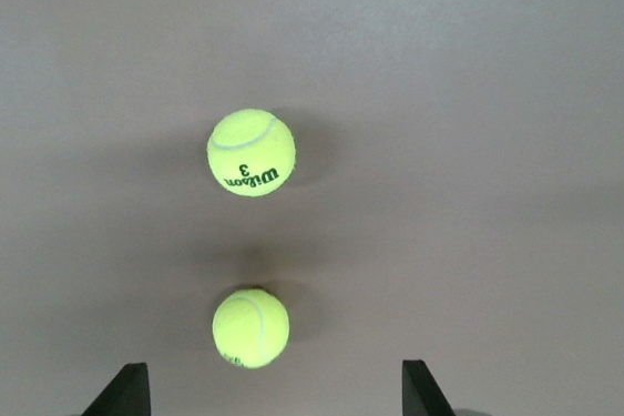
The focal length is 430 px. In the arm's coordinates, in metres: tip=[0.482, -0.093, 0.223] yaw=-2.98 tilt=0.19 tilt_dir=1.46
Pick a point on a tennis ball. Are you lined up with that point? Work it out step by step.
Tennis ball: at (251, 143)
Spot straight below the gripper: (301, 205)
Offset right in the image ≈ -0.032 m
Offset up in the image ≈ 0.063 m
Image right, in the arm's axes = (cos(yaw), sin(yaw)) = (cos(-2.98), sin(-2.98)) = (-0.987, -0.161)
Image up, in the arm's axes = (-sin(yaw), cos(yaw)) = (0.161, -0.987)
Move = offset right * image right + offset up * image up = -0.032 * (-0.987, -0.161) + 0.063 * (0.161, -0.987) = (0.042, -0.057) m
Goal = tip + move = (0.482, -0.093) + (0.042, -0.057) = (0.524, -0.150) m
Length of the move = sqrt(0.042^2 + (-0.057)^2) = 0.071 m
Lined up (within 0.02 m)? 0.071 >= 0.02, so no
